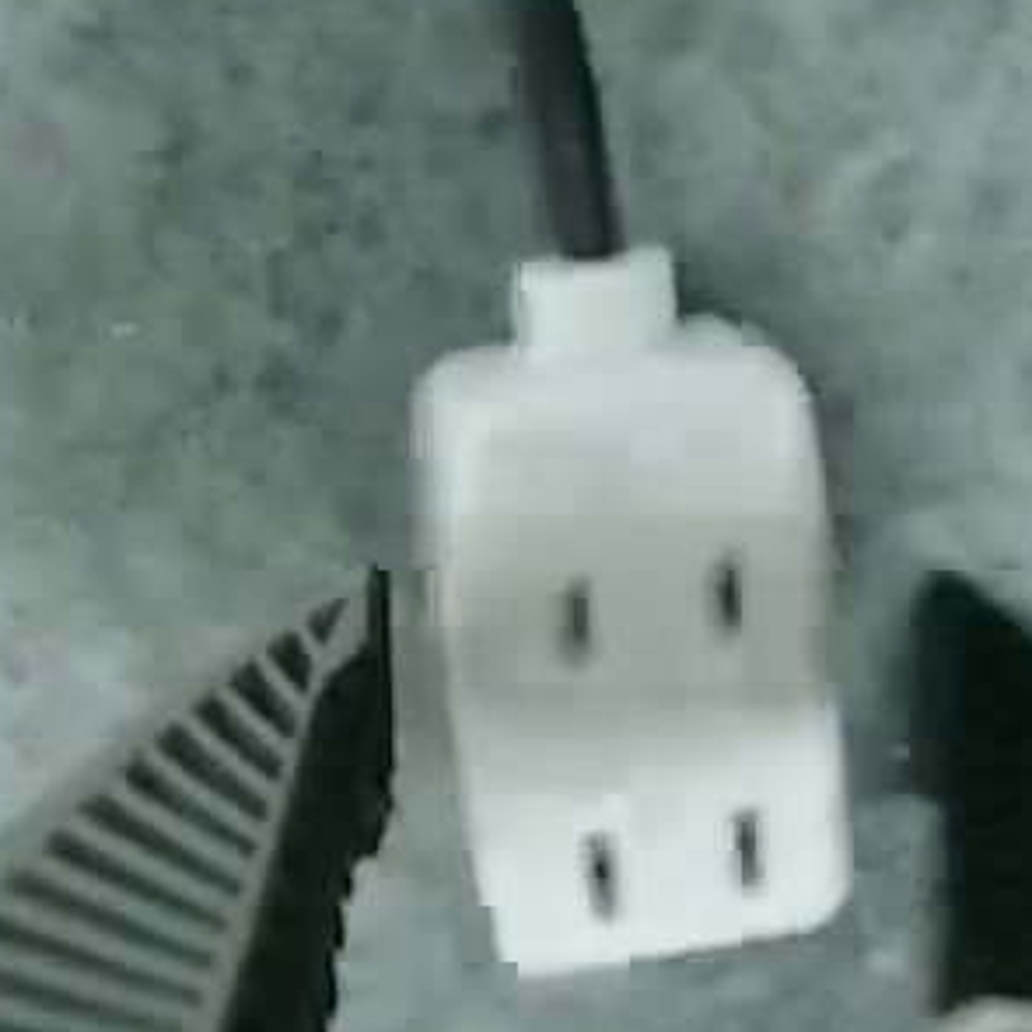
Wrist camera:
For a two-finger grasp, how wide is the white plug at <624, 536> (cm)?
Approximately 3.0 cm
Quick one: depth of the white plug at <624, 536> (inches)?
Approximately 4.8 in
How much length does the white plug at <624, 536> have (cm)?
Approximately 5.6 cm
